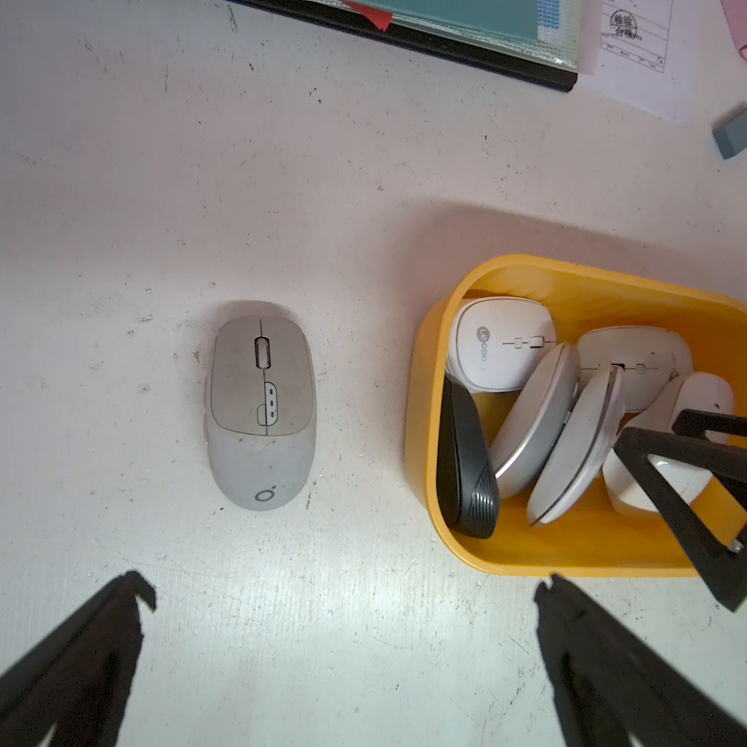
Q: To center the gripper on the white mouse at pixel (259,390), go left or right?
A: left
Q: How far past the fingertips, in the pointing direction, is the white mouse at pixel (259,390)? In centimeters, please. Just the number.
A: 13.7
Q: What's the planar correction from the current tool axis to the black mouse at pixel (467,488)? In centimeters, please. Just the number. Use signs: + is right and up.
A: 7.1, -7.3
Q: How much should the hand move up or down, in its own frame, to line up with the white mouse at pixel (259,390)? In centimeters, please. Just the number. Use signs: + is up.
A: -2.6
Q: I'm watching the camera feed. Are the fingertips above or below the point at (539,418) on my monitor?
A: below
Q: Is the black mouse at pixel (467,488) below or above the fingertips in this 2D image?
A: above
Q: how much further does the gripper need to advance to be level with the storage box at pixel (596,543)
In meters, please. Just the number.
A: 0.126
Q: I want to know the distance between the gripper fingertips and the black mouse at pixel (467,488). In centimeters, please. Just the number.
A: 15.4
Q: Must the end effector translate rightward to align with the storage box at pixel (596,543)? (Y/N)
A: Y
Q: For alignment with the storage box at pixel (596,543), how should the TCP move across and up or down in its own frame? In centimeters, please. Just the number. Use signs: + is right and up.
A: 16.2, -12.4
